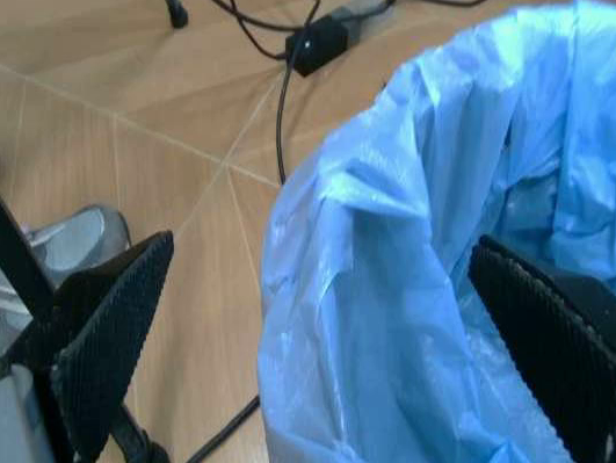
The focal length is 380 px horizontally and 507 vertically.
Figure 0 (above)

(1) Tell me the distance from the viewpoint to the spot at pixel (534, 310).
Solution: It's 9.4 cm away.
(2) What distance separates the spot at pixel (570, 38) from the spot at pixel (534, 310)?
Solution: Just about 12.7 cm.
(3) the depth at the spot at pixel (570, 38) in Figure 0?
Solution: Depth: 17.3 cm.
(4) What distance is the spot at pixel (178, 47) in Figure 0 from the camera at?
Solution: Close to 64.6 cm.
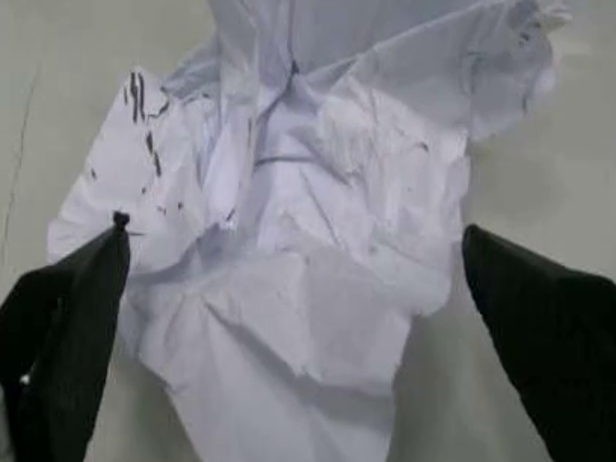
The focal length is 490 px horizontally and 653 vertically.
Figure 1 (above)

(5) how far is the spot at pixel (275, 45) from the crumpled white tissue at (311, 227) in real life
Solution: It comes to 5.5 cm.
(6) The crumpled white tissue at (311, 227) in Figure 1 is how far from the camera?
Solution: It's roughly 14.8 cm from the lens.
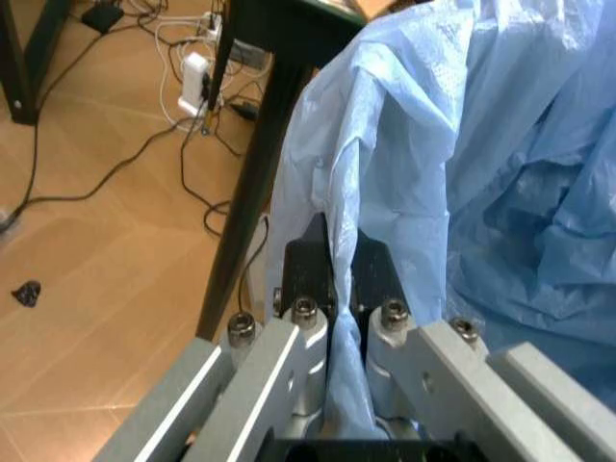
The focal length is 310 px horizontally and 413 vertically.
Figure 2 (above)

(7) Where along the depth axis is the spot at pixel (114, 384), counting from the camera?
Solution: About 72.6 cm.
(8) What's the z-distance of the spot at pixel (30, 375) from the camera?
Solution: It's 67.9 cm away.
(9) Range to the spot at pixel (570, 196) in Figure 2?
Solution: The camera is 15.4 cm from the spot at pixel (570, 196) in Figure 2.
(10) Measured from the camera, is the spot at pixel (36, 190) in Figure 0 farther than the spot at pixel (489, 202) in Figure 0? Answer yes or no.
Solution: Yes.
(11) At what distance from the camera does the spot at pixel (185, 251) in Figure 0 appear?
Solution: Looks like 43.9 cm.
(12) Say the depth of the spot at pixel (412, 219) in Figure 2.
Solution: Roughly 13.7 cm.
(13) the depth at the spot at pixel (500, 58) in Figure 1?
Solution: Around 16.2 cm.
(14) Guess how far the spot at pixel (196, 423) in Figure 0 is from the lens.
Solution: I'd say 34.9 cm.
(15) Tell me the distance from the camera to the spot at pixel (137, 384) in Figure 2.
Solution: It's 74.4 cm away.
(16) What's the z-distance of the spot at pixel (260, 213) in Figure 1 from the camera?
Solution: 15.2 cm, roughly.
